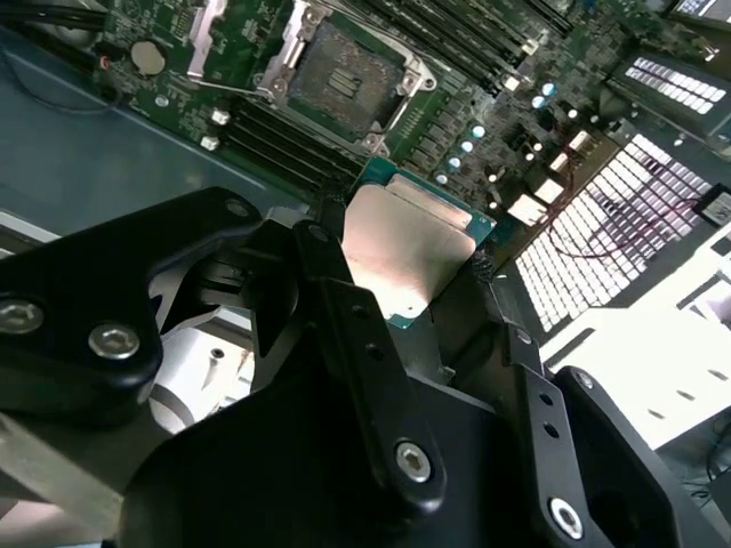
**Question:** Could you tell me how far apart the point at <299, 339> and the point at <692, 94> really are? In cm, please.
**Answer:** 23.9

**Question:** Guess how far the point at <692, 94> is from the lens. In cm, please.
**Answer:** 21.9

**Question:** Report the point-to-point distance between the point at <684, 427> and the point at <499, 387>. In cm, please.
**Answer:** 57.1

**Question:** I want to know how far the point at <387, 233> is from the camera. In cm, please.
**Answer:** 13.9

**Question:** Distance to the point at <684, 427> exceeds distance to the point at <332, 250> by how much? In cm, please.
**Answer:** 41.8

